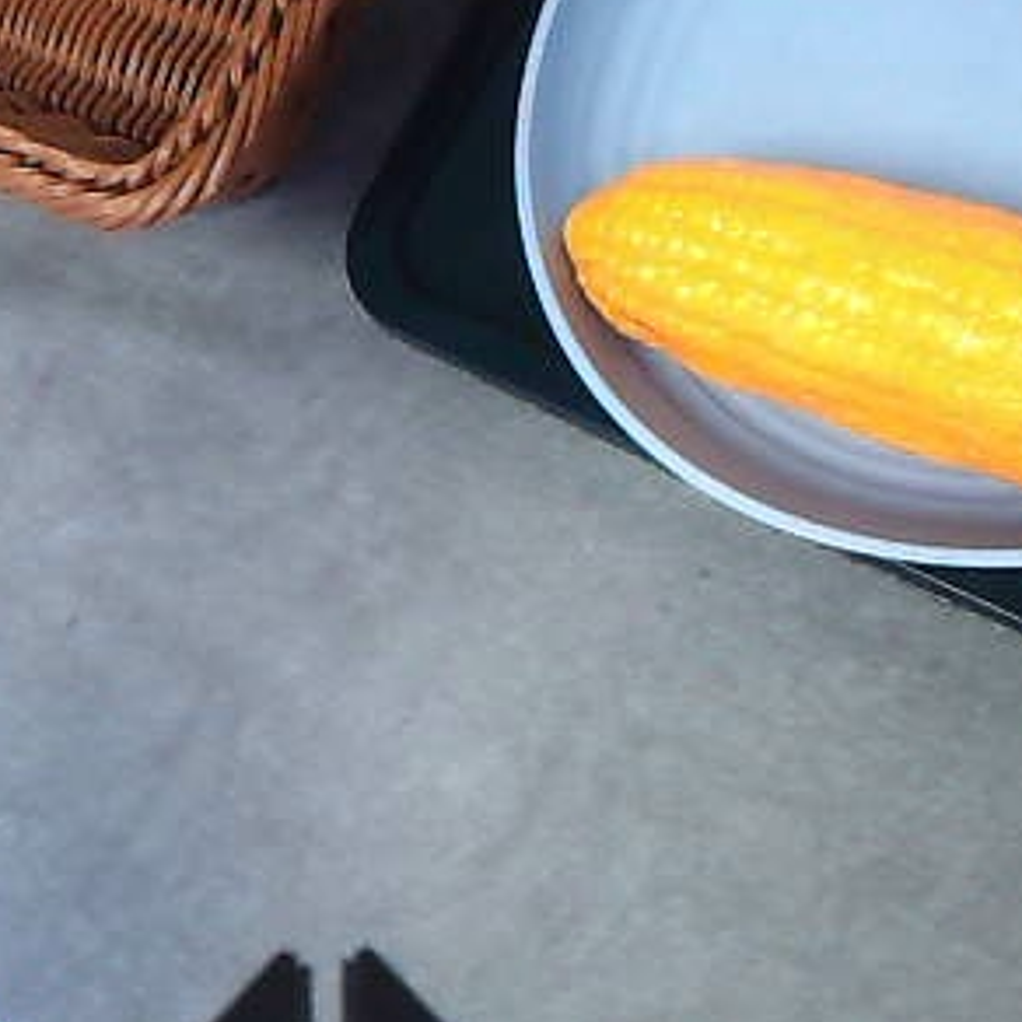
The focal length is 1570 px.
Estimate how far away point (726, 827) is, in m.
0.318
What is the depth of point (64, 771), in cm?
39.0
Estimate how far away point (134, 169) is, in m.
0.342
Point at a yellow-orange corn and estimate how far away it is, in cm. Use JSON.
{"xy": [964, 334], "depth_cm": 27.4}
